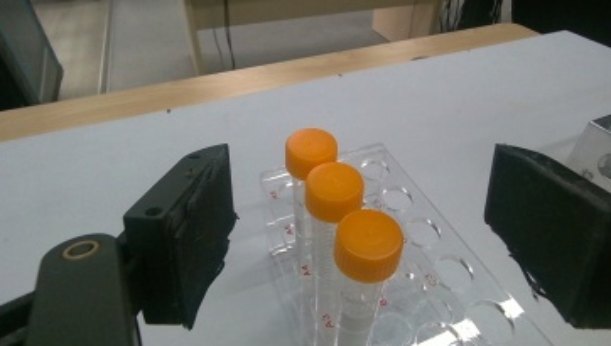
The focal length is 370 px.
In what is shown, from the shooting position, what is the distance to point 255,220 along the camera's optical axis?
0.273 meters

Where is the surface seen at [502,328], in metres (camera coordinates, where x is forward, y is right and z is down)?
(0.142, 0.078, 0.061)

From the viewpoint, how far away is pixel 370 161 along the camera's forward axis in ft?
0.699

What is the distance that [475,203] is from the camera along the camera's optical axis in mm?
283

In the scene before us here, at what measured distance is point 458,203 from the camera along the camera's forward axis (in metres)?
0.283

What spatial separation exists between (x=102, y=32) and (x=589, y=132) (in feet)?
8.970

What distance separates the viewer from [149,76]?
1.901m

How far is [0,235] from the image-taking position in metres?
0.267

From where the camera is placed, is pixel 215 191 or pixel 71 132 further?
pixel 71 132

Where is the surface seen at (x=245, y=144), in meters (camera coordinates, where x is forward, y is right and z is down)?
(0.341, -0.055, -0.027)

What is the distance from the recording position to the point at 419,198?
0.193 meters

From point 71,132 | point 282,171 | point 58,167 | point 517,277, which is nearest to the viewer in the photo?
point 282,171

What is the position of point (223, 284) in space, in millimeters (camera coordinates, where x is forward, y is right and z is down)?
(235, -51, 70)

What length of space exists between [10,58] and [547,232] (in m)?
1.516

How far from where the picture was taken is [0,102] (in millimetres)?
1155

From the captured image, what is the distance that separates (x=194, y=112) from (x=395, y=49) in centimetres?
32.2

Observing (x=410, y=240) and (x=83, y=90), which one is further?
(x=83, y=90)

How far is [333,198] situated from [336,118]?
0.256 metres

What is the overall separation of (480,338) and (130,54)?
2.361 m

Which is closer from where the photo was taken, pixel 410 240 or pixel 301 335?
pixel 410 240

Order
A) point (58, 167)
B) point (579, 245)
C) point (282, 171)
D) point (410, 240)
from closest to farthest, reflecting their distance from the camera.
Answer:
1. point (579, 245)
2. point (410, 240)
3. point (282, 171)
4. point (58, 167)

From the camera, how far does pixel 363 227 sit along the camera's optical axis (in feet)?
0.371

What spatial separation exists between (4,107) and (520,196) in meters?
1.488
